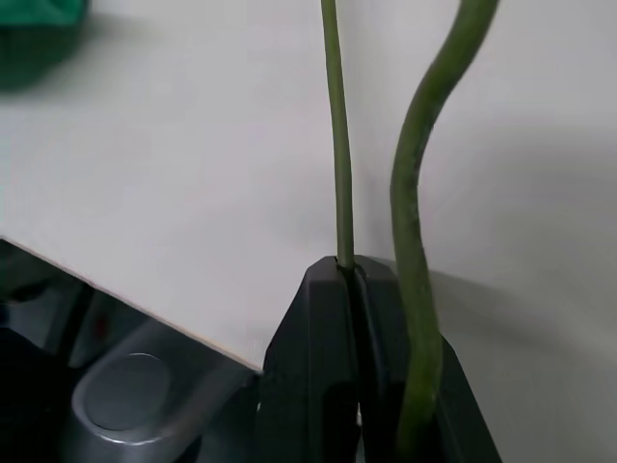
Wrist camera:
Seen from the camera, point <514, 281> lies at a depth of 0.09 m.
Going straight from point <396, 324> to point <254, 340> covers 0.05 m.
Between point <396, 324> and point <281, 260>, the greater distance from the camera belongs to point <281, 260>.
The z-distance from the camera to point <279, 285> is 0.11 m.
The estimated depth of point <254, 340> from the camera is 0.11 m.
